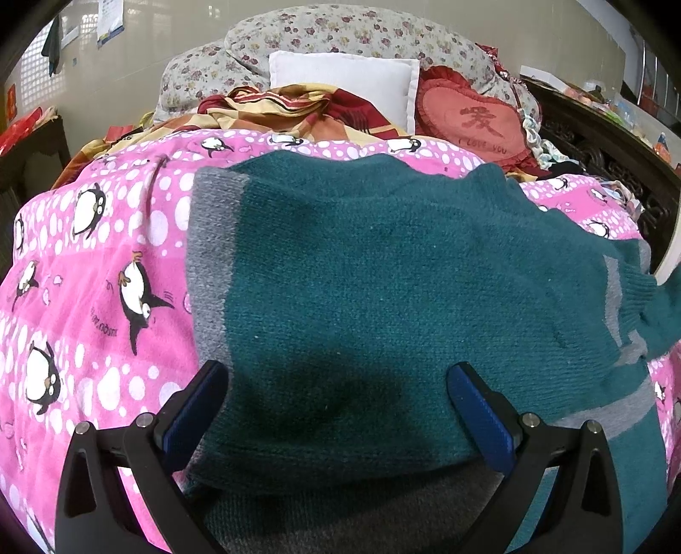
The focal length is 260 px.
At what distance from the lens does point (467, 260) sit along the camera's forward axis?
0.125 m

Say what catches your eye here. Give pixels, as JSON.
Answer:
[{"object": "pink penguin quilt", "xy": [94, 264]}]

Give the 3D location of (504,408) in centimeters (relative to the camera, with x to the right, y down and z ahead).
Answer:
(5.7, 4.2, 7.0)

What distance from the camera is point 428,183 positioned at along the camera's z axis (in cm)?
16.6

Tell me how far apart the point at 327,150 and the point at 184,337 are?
1.054ft

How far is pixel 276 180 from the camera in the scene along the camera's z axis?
0.138 meters

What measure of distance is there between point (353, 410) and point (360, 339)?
0.030 metres

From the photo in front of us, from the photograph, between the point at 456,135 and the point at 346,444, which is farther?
the point at 456,135

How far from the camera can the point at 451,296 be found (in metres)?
0.119

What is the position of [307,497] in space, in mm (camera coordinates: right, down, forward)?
(-12, 83, 78)

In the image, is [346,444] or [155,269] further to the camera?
[155,269]

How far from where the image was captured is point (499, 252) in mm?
136

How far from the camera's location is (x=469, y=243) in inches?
5.07

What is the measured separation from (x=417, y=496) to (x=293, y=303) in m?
0.102

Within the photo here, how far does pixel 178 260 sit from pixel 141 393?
0.081 m

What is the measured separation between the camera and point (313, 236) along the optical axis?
0.126 metres

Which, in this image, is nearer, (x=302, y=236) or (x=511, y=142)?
(x=302, y=236)

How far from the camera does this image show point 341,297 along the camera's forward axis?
117mm
